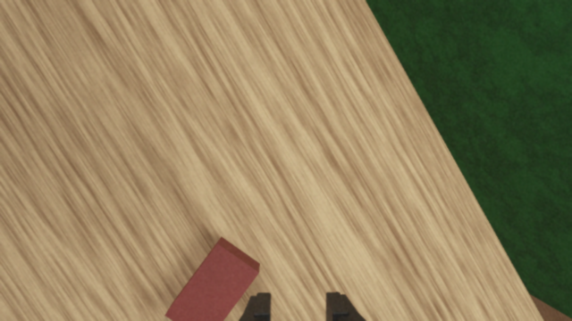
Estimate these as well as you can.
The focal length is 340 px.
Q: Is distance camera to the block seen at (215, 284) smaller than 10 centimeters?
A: No.
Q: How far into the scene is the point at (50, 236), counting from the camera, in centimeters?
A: 25.7 centimeters.
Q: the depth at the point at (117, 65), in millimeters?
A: 252 millimeters.
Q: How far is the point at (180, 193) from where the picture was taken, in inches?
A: 10.2 inches.
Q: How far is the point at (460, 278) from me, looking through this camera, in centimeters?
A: 27.5 centimeters.
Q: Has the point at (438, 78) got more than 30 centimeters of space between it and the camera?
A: Yes.
